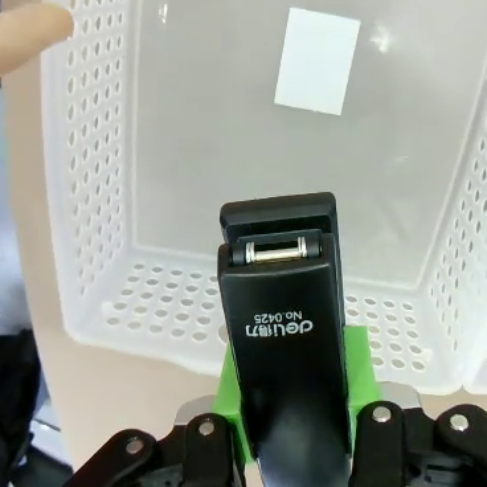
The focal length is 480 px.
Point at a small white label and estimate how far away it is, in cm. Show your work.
Location: (320, 41)
Opposite edges: (282, 55), (350, 68)
Size in pixels = √((350 − 282)² + (68 − 55)²) = 69 px
Physical size ≈ 3.5 cm
Depth = focal length × physical size ÷ size in pixels = 480 × 3.5 ÷ 69 = 24.3 cm
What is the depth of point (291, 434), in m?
0.122
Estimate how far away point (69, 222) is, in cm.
21.3
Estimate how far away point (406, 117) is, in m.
0.243
